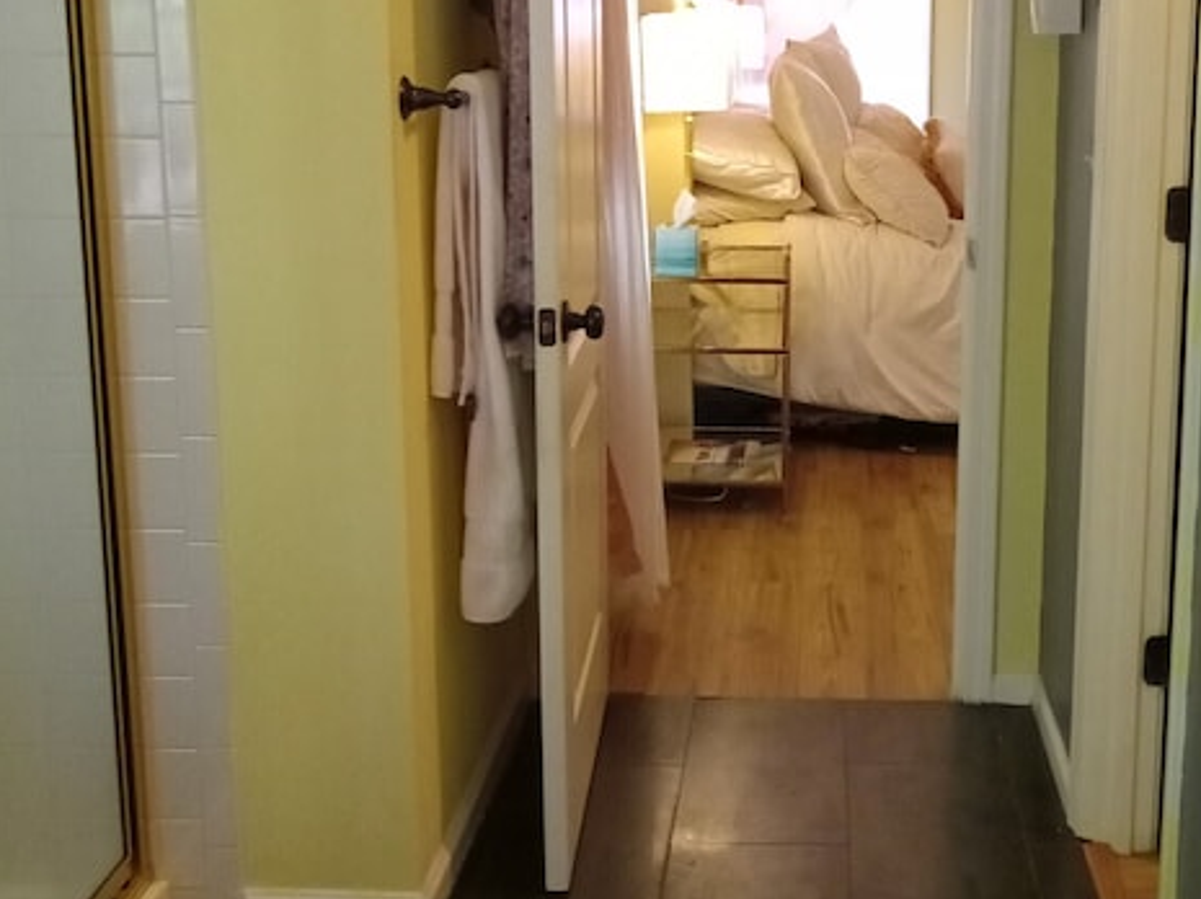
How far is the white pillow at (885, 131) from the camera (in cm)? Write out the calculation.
Opposite edges: (860, 109), (925, 146)
True size ≈ 28.2 cm
Size in pixels = √((925 − 860)² + (146 − 109)²) = 75 px
Focal length ≈ 1500 px
Depth = focal length × true size / size in pixels = 1500 × 28.2 / 75 = 564.0 cm
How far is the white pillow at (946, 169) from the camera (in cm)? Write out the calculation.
Opposite edges: (944, 122), (951, 214)
True size ≈ 34.2 cm
Size in pixels = √((951 − 944)² + (214 − 122)²) = 92 px
Depth = focal length × true size / size in pixels = 1500 × 34.2 / 92 = 557.6 cm
